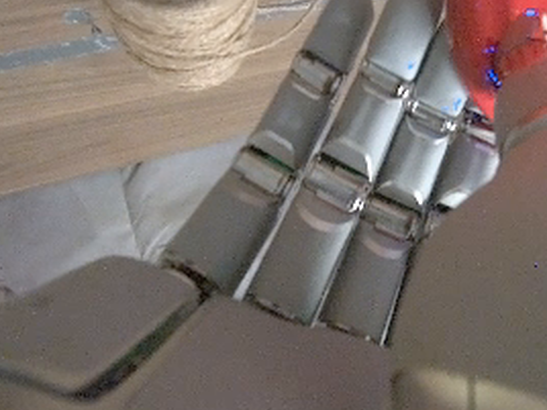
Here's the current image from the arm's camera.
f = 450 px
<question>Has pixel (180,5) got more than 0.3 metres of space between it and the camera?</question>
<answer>no</answer>
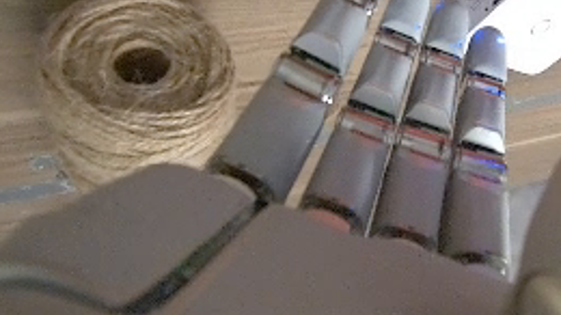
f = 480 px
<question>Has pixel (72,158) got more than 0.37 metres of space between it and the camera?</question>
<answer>no</answer>
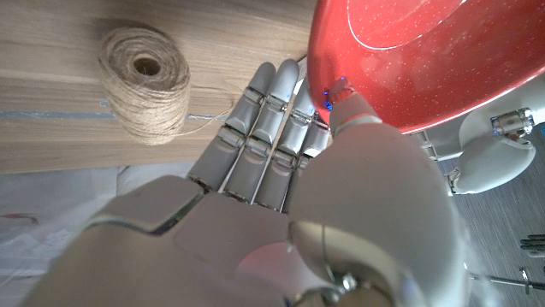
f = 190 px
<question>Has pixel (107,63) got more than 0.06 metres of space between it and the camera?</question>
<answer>yes</answer>
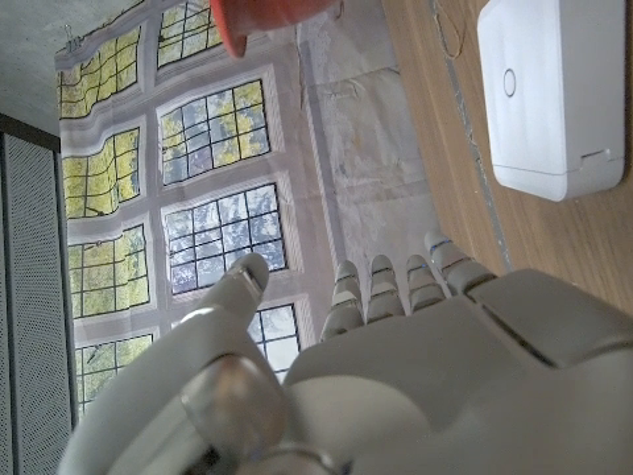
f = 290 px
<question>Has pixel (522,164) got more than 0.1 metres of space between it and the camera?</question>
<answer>yes</answer>
